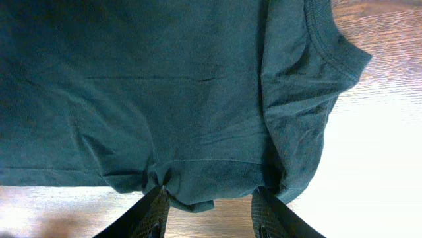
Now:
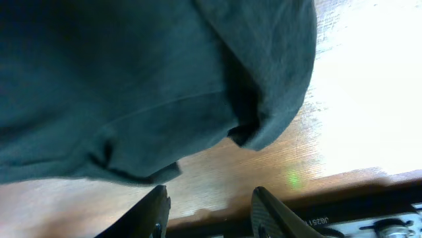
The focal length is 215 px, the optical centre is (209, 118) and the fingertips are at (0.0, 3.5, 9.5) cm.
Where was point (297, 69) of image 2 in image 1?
[308, 166]
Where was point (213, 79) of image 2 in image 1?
[256, 155]
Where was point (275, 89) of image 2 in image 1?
[294, 174]
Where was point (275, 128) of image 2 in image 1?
[287, 196]
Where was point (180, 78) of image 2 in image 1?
[236, 148]
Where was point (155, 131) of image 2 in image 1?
[209, 175]
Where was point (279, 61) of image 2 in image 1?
[299, 159]
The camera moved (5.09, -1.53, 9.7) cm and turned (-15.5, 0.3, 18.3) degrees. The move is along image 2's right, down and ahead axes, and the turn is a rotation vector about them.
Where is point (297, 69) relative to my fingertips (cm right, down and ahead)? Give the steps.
Same point in image 1: (308, 166)
Lens distortion: small, but the shift is too small to rely on once the turn is undone
Depth by eye ≈ 12.3 cm
Right of the camera = (x − centre x) × depth / focal length = (297 − 209) × 12.3 / 215 = 5.0 cm
Down from the camera = (y − centre y) × depth / focal length = (69 − 118) × 12.3 / 215 = -2.8 cm
From the fingertips = (right, down, depth) − fingertips = (5.0, -2.8, 12.3) − (0.0, 3.5, 9.5) = (5.0, -6.3, 2.8) cm
Between the fingers? no
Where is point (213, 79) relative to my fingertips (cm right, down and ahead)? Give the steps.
Same point in image 1: (256, 155)
Lens distortion: small
Corrected for the turn = (256, 155) rotated by (15.5, -0.3, -18.3) degrees = (255, 81)
Parallax in x = 255 − 213 = 42 px
Pixels from centre = 255 − 209 = 46 px
Depth = (focal length × move right − pixels from centre × move ahead) / parallax = (215 × 5.09 − 46 × 9.7) / 42 = (1094.35 − 446.2) / 42 = 648.15 / 42 = 15.4 cm
Right of the camera = (x − centre x) × depth / focal length = (213 − 209) × 15.4 / 215 = 0.3 cm
Down from the camera = (y − centre y) × depth / focal length = (79 − 118) × 15.4 / 215 = -2.8 cm
From the fingertips = (right, down, depth) − fingertips = (0.3, -2.8, 15.4) − (0.0, 3.5, 9.5) = (0.3, -6.3, 5.9) cm
Between the fingers? no
